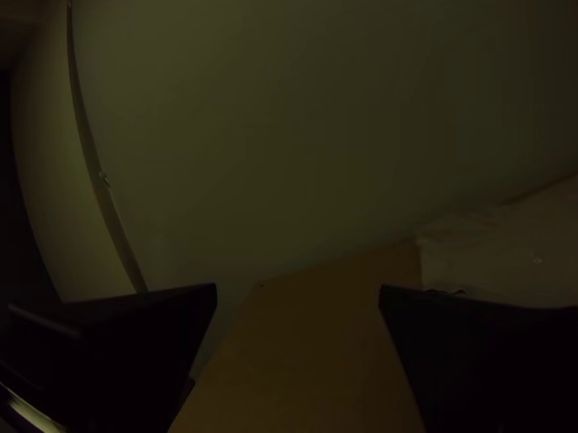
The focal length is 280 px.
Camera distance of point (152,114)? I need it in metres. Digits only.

0.557

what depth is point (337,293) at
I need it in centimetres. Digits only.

41.1

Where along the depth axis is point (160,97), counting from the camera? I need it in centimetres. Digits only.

54.3

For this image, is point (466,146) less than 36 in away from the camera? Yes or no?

Yes

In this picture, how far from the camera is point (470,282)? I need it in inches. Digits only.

11.2

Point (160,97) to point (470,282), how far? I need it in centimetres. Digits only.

67.8

